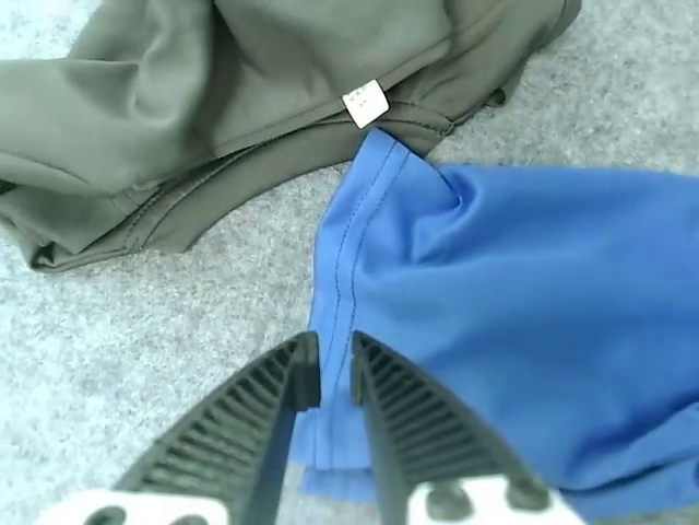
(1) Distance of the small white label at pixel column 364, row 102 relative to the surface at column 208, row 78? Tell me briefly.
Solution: Around 54 millimetres.
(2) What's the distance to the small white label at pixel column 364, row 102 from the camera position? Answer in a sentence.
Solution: Its depth is about 175 millimetres.
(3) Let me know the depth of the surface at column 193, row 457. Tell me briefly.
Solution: Approximately 85 millimetres.
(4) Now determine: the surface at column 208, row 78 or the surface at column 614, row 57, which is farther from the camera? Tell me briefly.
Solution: the surface at column 614, row 57
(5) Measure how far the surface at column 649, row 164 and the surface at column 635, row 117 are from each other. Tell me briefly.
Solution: roughly 20 millimetres
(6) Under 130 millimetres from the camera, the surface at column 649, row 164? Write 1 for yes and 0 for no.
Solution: 0
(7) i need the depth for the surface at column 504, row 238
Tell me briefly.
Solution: Depth: 188 millimetres.
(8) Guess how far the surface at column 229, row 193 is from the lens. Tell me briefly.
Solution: 194 millimetres from the camera.
